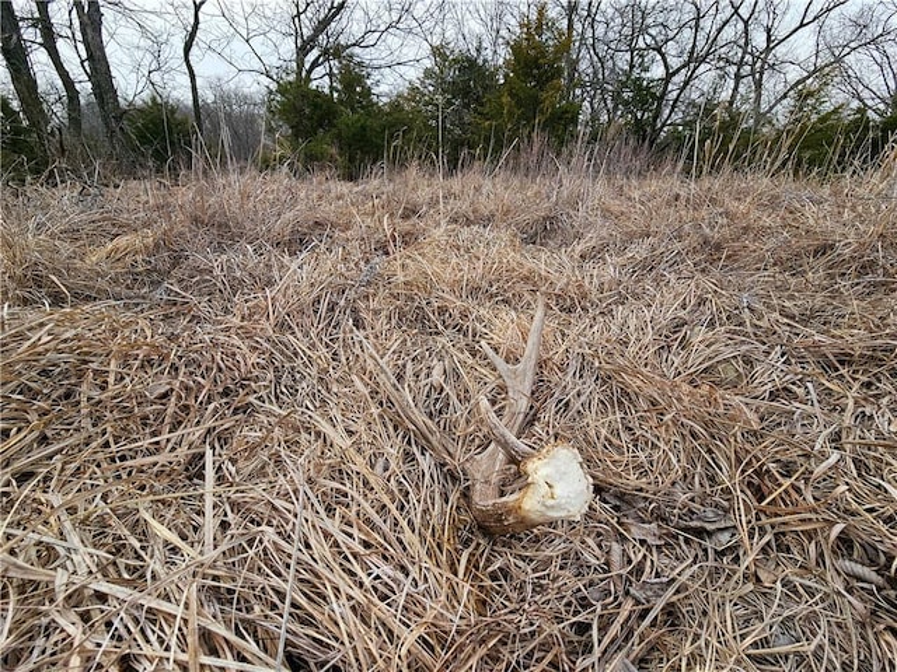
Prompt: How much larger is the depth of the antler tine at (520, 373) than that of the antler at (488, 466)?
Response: 3 inches

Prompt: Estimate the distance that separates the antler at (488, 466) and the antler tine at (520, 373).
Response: 5 inches

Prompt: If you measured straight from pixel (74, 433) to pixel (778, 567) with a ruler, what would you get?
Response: 25 inches

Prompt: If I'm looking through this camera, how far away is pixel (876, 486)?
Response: 19 inches

